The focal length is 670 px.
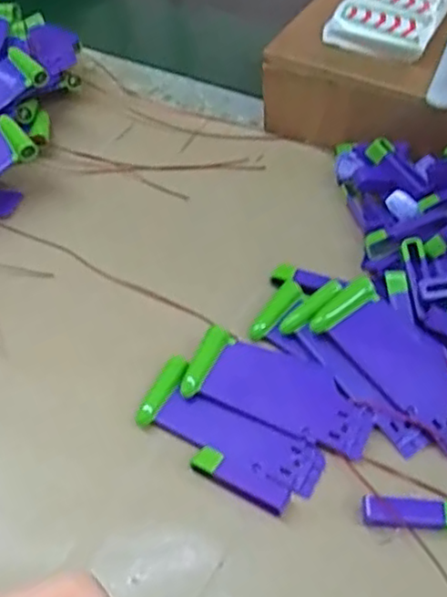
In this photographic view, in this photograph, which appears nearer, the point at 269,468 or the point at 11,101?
the point at 269,468

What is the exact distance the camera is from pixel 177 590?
27.6 centimetres

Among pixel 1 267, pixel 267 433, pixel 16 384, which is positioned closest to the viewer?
pixel 267 433

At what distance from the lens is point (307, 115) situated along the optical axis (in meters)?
0.432

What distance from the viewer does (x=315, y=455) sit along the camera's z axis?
30.6cm

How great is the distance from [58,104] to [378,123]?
0.234 m

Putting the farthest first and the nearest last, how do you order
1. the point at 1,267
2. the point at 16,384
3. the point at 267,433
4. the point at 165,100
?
the point at 165,100 > the point at 1,267 > the point at 16,384 > the point at 267,433

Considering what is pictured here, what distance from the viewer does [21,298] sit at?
0.381 m

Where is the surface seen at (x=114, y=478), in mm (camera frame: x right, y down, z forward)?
(-50, 82, 311)

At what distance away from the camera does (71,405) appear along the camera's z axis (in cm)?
33.3

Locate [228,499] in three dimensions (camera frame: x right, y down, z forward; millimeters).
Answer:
(3, 89, 299)

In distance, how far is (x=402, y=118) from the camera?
1.284 ft

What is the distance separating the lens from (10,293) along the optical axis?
1.256ft

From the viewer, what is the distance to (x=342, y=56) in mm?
406

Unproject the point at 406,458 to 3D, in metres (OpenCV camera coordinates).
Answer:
(0.084, 0.073, 0.306)

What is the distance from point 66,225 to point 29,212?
2.7 centimetres

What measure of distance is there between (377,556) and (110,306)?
185 millimetres

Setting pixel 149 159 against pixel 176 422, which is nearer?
pixel 176 422

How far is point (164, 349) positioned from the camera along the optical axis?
34.5cm

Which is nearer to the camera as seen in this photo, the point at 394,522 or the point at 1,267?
the point at 394,522

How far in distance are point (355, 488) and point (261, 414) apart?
5.3 centimetres

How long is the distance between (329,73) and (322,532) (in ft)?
0.852

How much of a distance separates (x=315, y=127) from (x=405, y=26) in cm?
8.3
